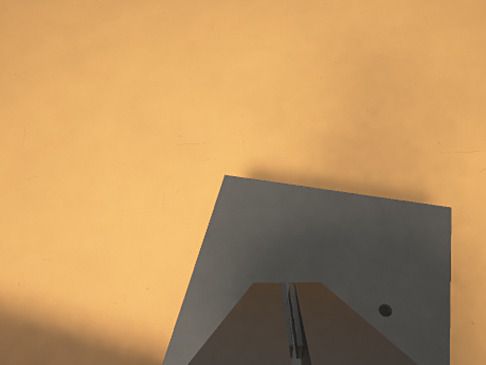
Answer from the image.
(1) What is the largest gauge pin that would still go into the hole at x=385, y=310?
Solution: about 0.2in
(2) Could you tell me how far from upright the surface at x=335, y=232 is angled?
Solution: about 90°
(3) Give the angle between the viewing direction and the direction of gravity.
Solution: about 33°
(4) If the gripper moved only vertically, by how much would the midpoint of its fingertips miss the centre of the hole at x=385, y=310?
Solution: about 1.6in
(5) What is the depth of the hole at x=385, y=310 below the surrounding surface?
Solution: about 0.3in
